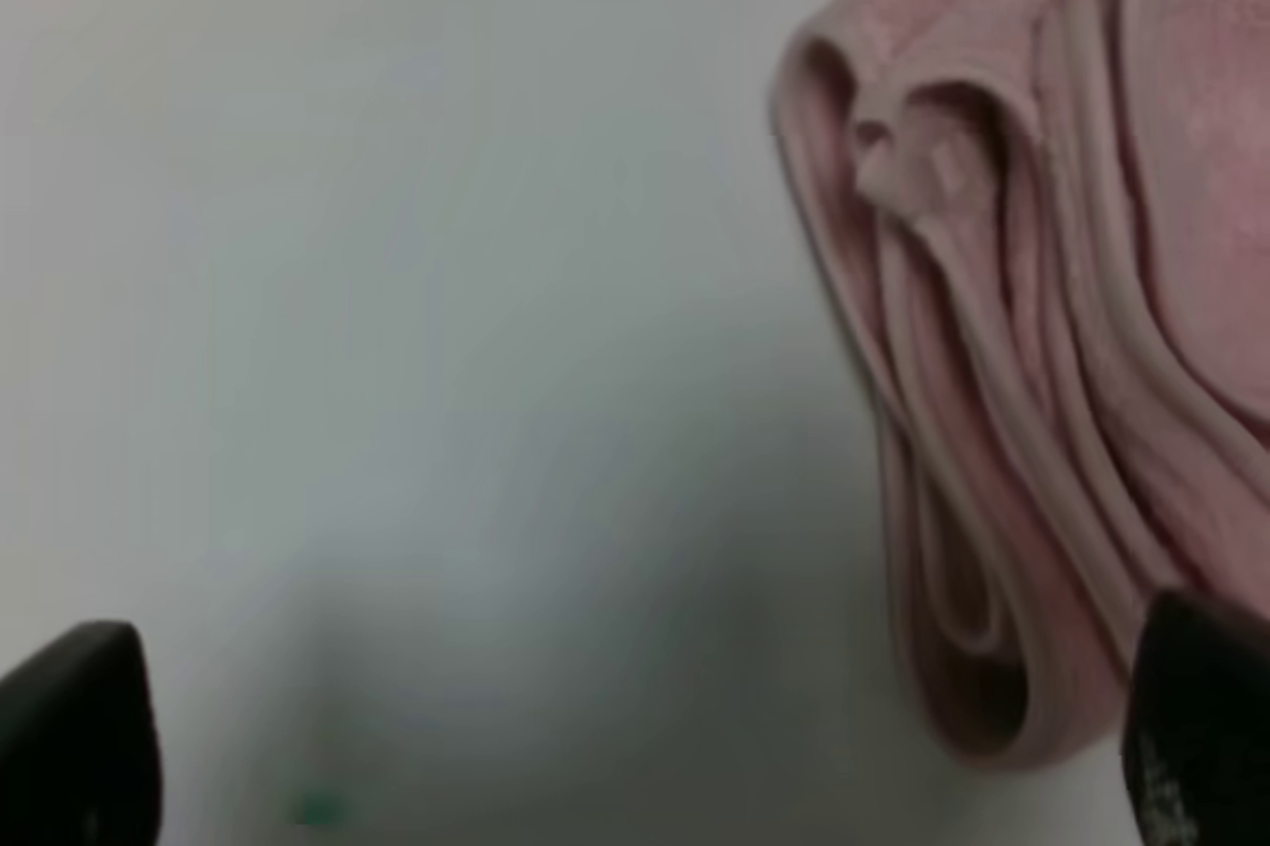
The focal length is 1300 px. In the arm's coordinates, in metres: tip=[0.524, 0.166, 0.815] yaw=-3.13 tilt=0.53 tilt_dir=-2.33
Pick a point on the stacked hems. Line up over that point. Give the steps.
Stacked hems: pixel (1012, 444)
Spot straight below the gripper: (385, 554)
Gap right in the image ≈ 0.086 m
Gap up in the image ≈ 0.018 m
Image right, in the arm's axes = (cos(yaw), sin(yaw)) = (cos(-3.13), sin(-3.13)) = (-1.000, -0.012)
Image up, in the arm's axes = (-sin(yaw), cos(yaw)) = (0.012, -1.000)
Move = gap right * image right + gap up * image up = 0.086 * (-1.000, -0.012) + 0.018 * (0.012, -1.000) = (-0.086, -0.019) m
Goal = tip + move = (0.524, 0.166) + (-0.086, -0.019) = (0.438, 0.147) m
Length of the move = sqrt((-0.086)^2 + (-0.019)^2) = 0.088 m
Lined up to begin with (within 0.02 m)? 0.088 >= 0.02, so no
